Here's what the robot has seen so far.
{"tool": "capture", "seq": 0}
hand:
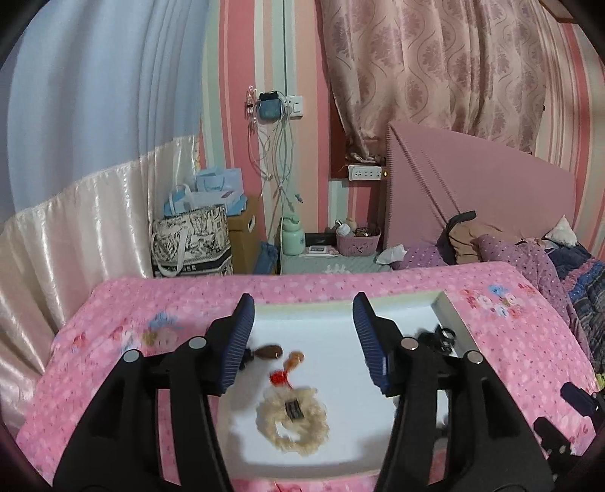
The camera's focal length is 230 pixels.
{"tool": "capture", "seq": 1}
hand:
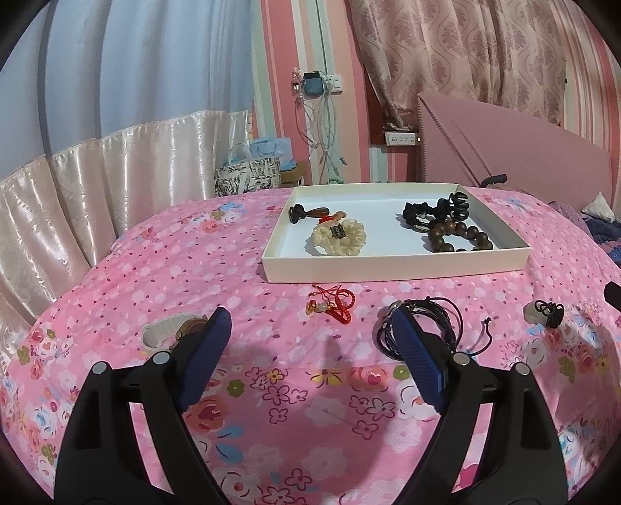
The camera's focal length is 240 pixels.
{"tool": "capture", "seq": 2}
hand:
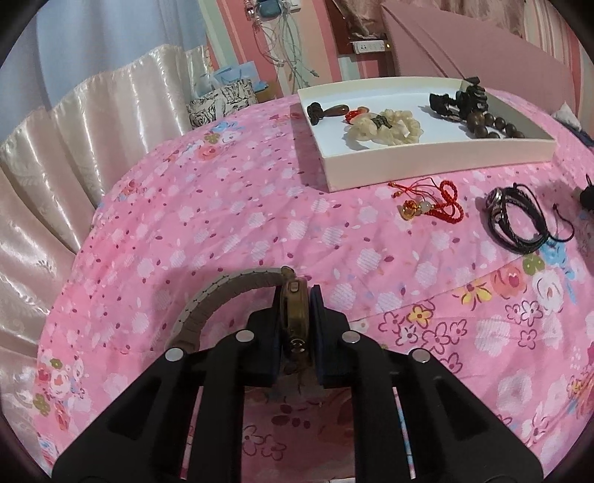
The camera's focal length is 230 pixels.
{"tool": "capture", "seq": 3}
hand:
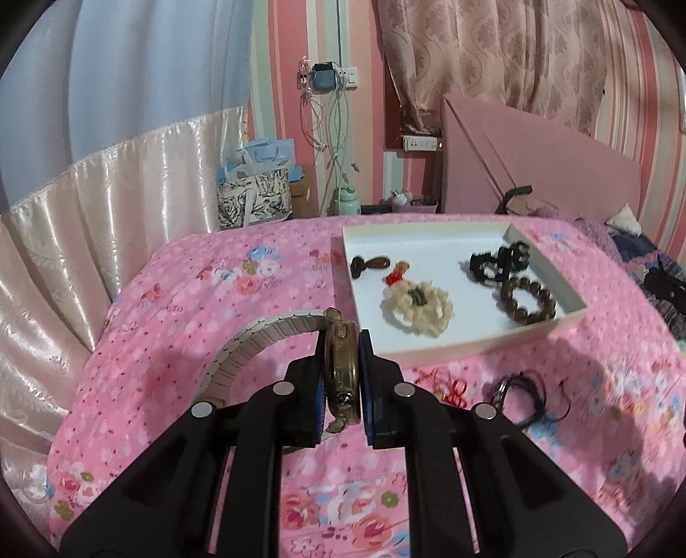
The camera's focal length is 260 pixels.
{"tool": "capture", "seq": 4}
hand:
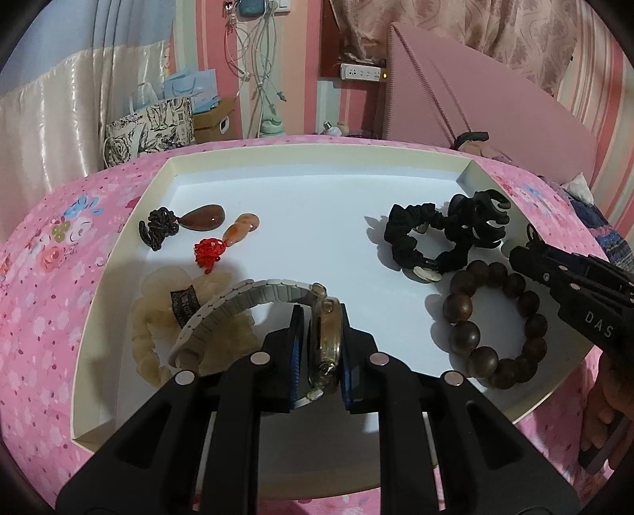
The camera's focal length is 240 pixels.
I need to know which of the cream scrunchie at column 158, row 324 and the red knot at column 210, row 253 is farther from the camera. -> The red knot
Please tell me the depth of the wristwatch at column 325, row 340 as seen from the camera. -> 3.2 inches
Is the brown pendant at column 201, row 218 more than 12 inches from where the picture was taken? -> No
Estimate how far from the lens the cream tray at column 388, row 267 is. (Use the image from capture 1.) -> 9.2 inches
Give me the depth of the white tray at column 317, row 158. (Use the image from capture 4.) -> 8.6 inches
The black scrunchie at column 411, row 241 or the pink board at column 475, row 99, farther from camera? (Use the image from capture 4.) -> The pink board
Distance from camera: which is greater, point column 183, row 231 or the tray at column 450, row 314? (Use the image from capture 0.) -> Point column 183, row 231
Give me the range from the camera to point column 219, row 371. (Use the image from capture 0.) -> 2.6 inches
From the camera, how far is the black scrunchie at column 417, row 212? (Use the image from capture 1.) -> 13.5 inches
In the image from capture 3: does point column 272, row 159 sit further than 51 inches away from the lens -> No
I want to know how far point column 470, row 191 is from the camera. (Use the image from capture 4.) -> 9.2 inches
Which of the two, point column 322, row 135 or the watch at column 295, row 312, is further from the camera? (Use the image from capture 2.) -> Point column 322, row 135
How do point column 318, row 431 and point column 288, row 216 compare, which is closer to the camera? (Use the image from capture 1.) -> Point column 318, row 431
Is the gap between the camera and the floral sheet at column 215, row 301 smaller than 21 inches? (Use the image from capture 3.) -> Yes
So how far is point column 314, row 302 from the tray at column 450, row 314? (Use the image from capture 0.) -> 8.5 inches
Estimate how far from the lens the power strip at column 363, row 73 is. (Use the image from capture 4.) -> 27.1 inches
